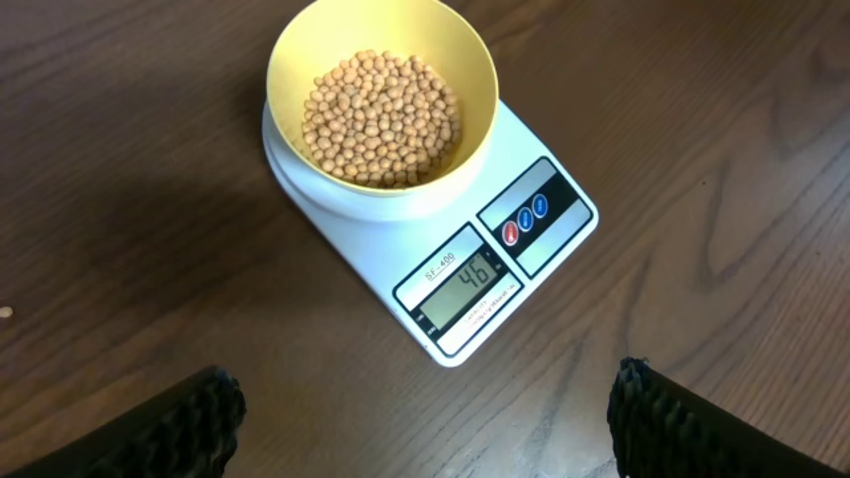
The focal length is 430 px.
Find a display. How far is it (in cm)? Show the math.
Position in the image: (473, 276)
Edge pixels: (429, 318), (488, 264)
Span in pixels = sqrt((488 - 429)**2 + (318 - 264)**2) = 80 px
Real span ~ 5.0 cm
Depth = focal length * real span / span in pixels = 430 * 5.0 / 80 = 26.9 cm
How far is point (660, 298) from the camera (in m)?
0.304
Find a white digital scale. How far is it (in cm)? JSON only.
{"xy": [453, 252], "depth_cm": 26.9}
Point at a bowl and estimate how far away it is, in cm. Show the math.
Position in the image: (340, 27)
Edge pixels: (268, 98), (497, 98)
Span in pixels = 497 - 268 = 229 px
Real span ~ 11.8 cm
Depth = focal length * real span / span in pixels = 430 * 11.8 / 229 = 22.2 cm
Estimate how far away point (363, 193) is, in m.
0.219
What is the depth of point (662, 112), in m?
0.343
